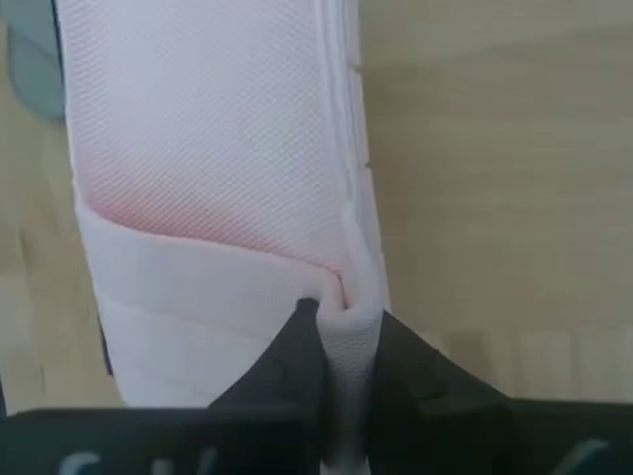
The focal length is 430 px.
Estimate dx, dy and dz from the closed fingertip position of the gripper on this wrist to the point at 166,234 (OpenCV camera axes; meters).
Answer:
(-0.055, -0.020, 0.029)

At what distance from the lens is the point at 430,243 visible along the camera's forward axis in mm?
175

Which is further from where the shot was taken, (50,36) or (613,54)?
(50,36)

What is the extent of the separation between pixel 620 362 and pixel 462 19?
145 mm

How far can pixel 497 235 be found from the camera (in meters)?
0.170

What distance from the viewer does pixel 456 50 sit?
0.166 m

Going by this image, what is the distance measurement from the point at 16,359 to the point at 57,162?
8.15 inches

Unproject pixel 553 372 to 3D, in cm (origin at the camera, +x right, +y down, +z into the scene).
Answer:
(9.4, 5.4, 17.2)

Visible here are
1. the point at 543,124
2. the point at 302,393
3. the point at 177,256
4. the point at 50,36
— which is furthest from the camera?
the point at 50,36

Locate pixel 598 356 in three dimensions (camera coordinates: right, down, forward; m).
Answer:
(0.109, 0.046, 0.168)

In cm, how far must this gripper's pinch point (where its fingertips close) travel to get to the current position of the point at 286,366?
4.2

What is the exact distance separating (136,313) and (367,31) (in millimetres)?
141

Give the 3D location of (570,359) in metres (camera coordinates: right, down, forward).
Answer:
(0.099, 0.048, 0.170)

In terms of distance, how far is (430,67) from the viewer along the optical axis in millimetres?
168

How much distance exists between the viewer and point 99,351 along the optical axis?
0.396 metres

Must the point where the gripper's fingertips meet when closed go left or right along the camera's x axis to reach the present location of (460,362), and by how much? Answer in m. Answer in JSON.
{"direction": "right", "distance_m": 0.054}

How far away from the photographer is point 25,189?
0.400 meters

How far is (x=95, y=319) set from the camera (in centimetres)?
39.5

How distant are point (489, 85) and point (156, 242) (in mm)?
136

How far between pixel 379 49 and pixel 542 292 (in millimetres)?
115

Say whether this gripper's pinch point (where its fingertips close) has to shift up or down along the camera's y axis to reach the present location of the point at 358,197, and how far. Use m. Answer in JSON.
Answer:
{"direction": "up", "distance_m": 0.030}

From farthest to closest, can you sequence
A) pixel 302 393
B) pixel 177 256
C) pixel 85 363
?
pixel 85 363 → pixel 177 256 → pixel 302 393

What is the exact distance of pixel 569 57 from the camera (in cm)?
15.9

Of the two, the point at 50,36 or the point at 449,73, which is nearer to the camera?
the point at 449,73

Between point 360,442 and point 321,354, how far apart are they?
2.7cm

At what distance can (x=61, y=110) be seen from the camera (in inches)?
14.03
